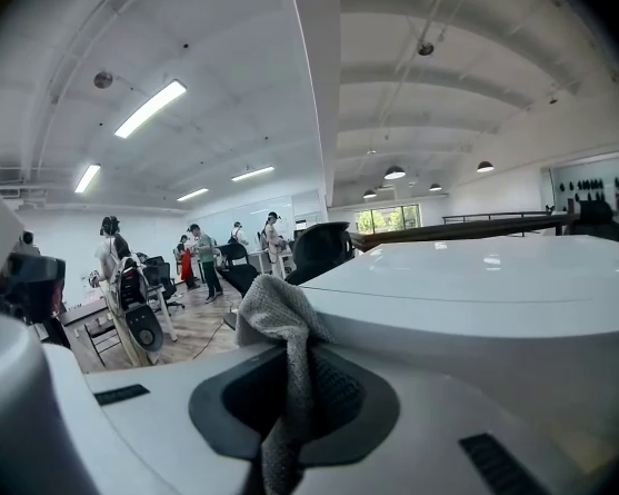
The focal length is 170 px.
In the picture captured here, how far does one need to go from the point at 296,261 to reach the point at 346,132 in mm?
4489

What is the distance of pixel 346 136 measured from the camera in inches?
155.18

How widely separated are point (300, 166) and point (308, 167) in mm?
242

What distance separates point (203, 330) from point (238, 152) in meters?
4.41

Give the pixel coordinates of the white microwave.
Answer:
(481, 298)

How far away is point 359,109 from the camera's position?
9.986ft

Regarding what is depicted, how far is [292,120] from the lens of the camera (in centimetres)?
336.6

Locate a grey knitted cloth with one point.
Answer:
(276, 309)

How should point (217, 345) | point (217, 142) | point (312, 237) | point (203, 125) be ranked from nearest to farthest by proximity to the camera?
1. point (312, 237)
2. point (217, 345)
3. point (203, 125)
4. point (217, 142)

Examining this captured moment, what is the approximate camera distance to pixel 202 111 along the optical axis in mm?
2448

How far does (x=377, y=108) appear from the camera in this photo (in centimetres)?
297.9

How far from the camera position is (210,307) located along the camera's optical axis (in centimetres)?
282.1

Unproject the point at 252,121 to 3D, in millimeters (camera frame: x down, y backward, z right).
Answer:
(-2828, -3161, -1234)

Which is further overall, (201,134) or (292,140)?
(292,140)

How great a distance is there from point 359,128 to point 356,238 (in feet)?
14.24

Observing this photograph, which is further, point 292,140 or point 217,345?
point 292,140

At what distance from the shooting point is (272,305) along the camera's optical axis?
10.4 cm

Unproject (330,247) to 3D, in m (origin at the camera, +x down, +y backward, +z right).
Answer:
(0.000, -0.684, 0.087)

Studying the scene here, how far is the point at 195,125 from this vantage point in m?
2.71
